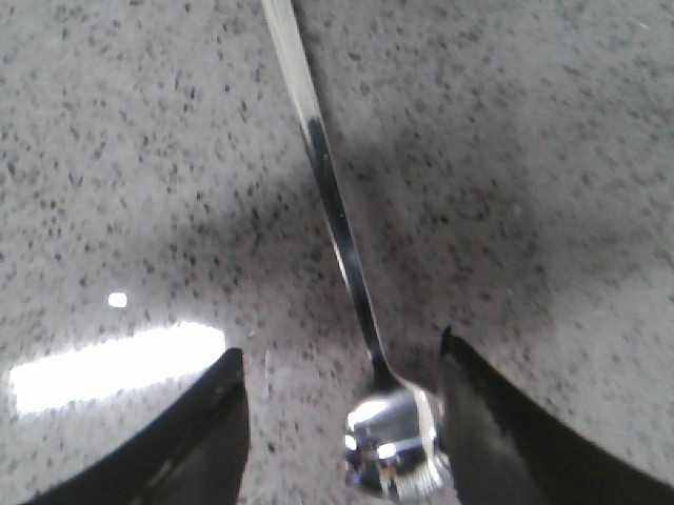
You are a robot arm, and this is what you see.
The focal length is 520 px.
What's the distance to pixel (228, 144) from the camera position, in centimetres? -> 15.2 centimetres.
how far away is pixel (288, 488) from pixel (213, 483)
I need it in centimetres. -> 8.9 centimetres.
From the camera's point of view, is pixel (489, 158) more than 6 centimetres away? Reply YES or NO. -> YES.
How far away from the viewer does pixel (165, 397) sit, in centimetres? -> 16.0 centimetres.
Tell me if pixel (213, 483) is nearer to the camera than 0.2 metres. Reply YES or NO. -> YES.
